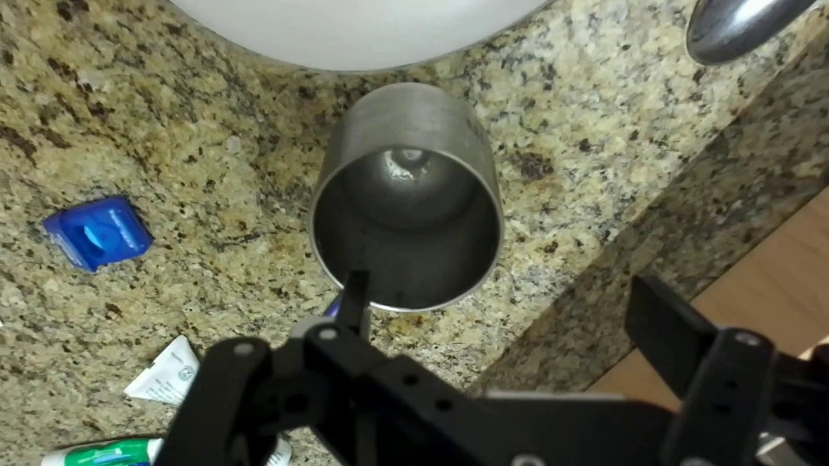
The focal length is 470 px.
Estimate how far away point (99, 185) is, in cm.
30.3
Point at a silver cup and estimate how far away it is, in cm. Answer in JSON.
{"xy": [407, 217], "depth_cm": 27.5}
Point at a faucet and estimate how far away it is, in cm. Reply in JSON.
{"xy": [732, 24], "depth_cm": 24.0}
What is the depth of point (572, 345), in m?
0.307
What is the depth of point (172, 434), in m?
0.082
